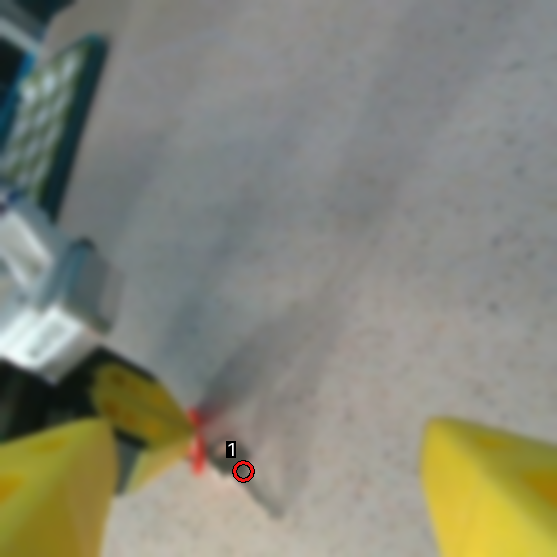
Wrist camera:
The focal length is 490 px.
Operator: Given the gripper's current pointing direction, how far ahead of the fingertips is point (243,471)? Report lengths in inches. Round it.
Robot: 5 inches
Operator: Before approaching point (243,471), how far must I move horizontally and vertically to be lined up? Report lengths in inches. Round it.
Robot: left: 0 inches / down: 6 inches
